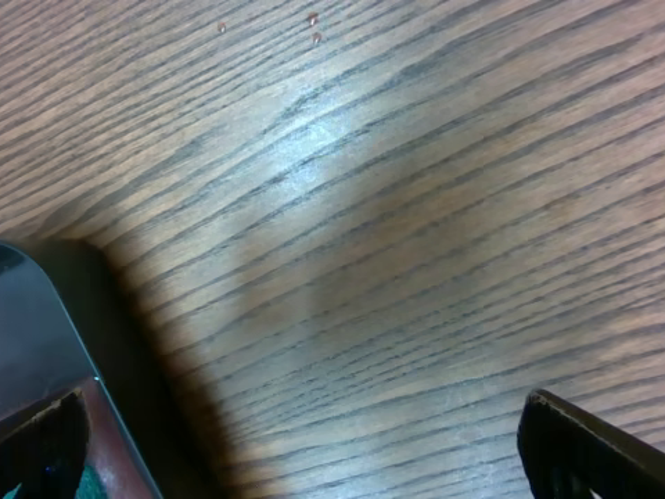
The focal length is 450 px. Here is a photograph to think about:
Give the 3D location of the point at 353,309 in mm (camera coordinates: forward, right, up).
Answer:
(172, 8, -23)

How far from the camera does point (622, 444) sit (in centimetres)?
7.2

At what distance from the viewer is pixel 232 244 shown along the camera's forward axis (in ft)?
0.558

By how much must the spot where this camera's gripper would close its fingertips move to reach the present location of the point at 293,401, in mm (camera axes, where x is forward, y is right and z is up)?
(86, -9, -27)

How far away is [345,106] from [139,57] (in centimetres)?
7.8

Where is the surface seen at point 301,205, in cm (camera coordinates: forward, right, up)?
(16.6, -1.2, 1.6)

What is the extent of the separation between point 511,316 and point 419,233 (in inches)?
1.82

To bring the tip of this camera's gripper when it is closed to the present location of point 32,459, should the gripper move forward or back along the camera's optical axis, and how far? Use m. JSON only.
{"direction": "back", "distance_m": 0.021}

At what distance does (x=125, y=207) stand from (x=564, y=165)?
16.1 centimetres

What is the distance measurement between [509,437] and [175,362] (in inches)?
5.33

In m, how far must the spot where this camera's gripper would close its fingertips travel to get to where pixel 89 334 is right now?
0.087

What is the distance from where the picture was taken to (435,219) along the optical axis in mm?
164

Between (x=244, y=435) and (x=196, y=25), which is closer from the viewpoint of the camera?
(x=196, y=25)

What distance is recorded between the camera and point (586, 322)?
6.62 inches

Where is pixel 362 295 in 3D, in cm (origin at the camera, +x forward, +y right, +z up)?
(17.1, 1.1, -1.7)

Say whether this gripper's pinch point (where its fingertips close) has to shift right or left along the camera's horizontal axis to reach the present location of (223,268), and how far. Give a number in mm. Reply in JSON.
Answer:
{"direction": "left", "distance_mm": 36}

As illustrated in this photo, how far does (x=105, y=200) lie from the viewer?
0.169 m

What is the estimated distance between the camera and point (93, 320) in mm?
147

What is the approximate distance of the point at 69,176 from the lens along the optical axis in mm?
168

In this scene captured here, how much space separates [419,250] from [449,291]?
0.76 inches

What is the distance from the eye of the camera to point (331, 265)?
6.67 inches

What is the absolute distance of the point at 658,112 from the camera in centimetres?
15.4

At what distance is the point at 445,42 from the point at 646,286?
110 mm

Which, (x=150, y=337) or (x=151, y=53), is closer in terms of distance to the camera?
(x=151, y=53)

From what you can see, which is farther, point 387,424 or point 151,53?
point 387,424
